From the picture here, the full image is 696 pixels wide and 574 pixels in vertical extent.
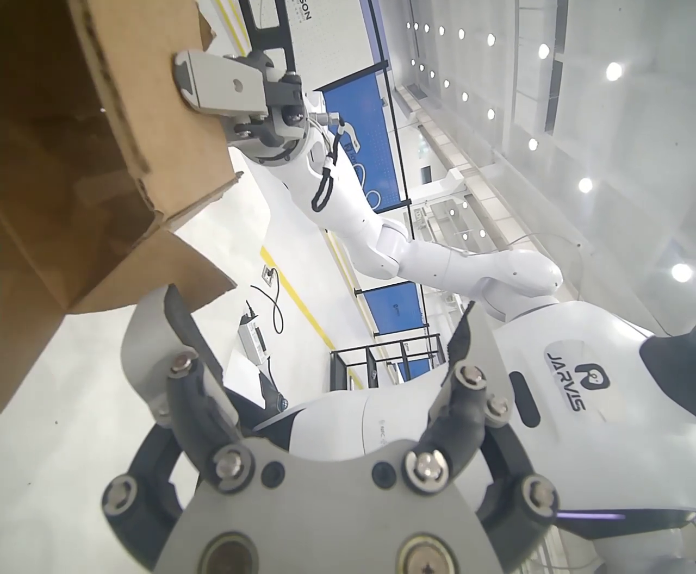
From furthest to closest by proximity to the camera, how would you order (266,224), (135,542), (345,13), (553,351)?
(345,13)
(266,224)
(553,351)
(135,542)

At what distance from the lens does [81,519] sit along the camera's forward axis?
0.597 ft

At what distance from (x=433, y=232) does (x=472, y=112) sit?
8.410ft

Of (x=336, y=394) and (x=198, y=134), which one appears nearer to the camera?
(x=198, y=134)

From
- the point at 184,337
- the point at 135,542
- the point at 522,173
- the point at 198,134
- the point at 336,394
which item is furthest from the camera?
the point at 522,173

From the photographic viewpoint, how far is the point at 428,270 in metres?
0.517

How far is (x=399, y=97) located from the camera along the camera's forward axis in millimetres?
5500

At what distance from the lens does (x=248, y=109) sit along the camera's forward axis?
0.401 ft

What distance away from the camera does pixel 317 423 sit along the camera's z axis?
53.7 centimetres

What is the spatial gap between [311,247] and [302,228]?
0.242 metres

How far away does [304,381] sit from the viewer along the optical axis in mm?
2043

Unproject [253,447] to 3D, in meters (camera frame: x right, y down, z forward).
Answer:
(-0.019, 0.038, 0.062)

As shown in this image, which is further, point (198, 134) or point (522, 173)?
point (522, 173)

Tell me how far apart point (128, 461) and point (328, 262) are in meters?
3.263

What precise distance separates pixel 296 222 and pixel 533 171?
4.454 metres

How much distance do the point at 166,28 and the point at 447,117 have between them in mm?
7160

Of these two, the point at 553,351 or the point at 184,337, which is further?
the point at 553,351

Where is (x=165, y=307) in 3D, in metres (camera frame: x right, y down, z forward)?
(-0.059, 0.005, 0.091)

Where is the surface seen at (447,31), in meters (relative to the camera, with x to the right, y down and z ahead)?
(2.262, -5.122, 4.726)

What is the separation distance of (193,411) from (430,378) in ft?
1.499

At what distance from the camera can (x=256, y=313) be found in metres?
1.612

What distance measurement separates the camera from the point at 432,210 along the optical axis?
575.0 cm

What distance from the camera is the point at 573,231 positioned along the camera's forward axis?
12.835 ft
